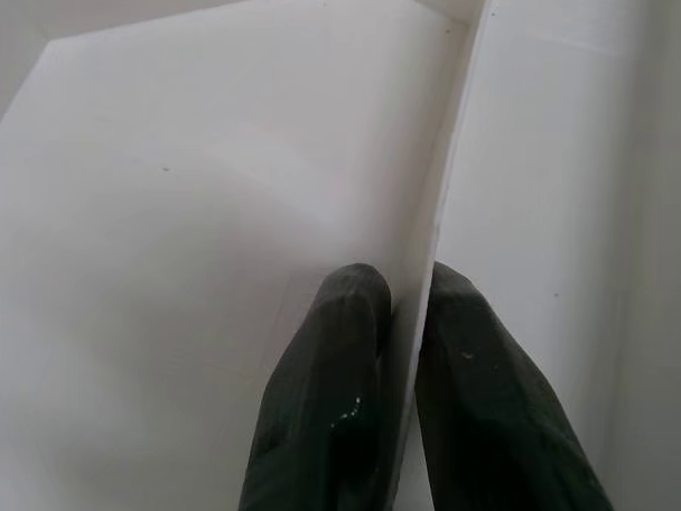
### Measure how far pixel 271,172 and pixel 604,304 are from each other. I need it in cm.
Looks like 9.3 cm.

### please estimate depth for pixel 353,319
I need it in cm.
Its depth is about 7.0 cm.

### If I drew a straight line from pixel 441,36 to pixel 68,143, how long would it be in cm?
The distance is about 12.2 cm.

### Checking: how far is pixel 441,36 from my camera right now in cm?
It's roughly 14.4 cm from the lens.

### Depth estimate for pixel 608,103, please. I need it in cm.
Estimated at 13.2 cm.

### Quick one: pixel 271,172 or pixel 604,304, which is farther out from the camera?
I think pixel 271,172.

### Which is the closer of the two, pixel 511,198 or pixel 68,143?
Pixel 511,198 is closest.

